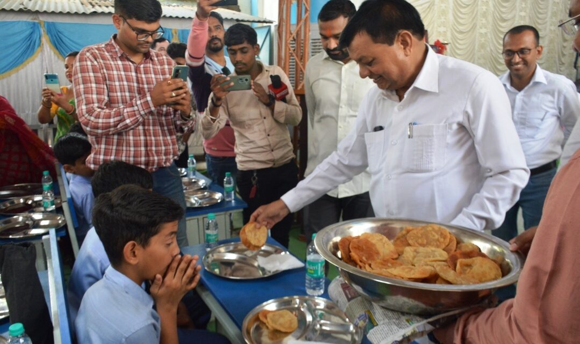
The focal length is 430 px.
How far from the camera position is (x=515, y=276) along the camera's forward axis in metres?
0.89

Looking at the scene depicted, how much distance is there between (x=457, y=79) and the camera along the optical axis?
1.53m

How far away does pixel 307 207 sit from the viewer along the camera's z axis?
286 cm

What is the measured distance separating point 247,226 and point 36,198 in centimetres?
217

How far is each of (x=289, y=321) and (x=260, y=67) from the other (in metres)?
2.33

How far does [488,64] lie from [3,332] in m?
11.3

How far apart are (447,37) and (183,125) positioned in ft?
29.3

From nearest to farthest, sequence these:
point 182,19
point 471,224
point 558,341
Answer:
point 558,341, point 471,224, point 182,19

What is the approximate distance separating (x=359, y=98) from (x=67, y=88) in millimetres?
3221

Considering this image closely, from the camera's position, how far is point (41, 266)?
2580 millimetres

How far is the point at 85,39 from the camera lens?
775cm

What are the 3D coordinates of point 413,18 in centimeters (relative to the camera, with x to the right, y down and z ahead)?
(42, -53, 147)

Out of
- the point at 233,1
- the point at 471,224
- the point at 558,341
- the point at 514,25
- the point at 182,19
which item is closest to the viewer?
the point at 558,341

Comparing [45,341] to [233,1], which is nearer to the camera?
[45,341]

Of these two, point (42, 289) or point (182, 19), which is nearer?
point (42, 289)

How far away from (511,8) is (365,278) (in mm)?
11521

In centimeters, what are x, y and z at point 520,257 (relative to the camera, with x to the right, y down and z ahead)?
(55, 21, 102)

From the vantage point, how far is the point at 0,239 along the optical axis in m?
2.38

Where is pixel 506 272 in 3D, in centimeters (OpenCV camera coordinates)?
(52, 24, 103)

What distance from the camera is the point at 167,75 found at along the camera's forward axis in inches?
93.4

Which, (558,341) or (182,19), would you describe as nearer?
(558,341)

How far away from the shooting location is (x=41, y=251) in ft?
8.10

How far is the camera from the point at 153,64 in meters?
2.33
